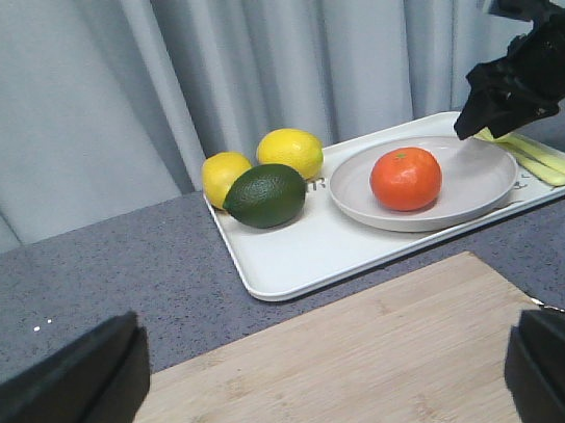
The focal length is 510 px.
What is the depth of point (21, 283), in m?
0.531
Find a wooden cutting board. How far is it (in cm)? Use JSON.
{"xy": [371, 395], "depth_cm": 32.9}
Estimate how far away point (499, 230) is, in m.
0.480
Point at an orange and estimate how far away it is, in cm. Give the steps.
Pixel: (406, 176)
Edge pixels: (369, 178), (441, 178)
Size in pixels = 441 - 369 = 72 px
Real size: about 7.0 cm
Distance = focal length * real size / size in pixels = 510 * 7.0 / 72 = 49.6 cm
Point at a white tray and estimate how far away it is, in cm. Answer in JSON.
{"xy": [284, 262], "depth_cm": 48.5}
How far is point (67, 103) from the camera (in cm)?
55.2
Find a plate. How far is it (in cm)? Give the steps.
Pixel: (481, 172)
Edge pixels: (330, 183), (514, 183)
Size in pixels = 514 - 330 = 184 px
Real size: about 19.4 cm
Distance = focal length * real size / size in pixels = 510 * 19.4 / 184 = 53.8 cm
